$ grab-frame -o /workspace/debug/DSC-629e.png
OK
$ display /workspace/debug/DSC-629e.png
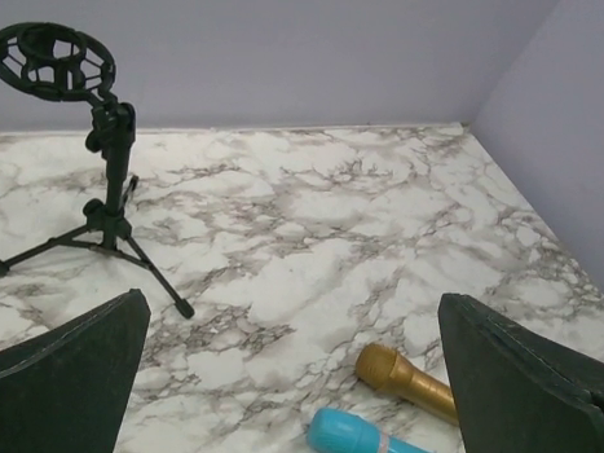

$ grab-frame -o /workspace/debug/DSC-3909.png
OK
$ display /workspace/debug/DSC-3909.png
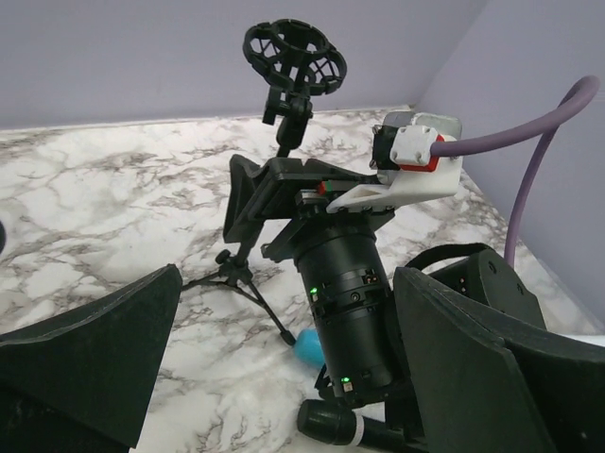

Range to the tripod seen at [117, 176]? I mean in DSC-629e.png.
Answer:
45.8 cm
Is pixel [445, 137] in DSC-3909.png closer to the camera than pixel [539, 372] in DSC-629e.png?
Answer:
Nope
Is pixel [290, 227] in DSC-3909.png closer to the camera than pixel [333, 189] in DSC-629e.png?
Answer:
Yep
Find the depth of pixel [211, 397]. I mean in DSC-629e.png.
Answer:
48.3 cm
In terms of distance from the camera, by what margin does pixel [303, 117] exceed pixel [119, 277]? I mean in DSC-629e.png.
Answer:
28.6 cm
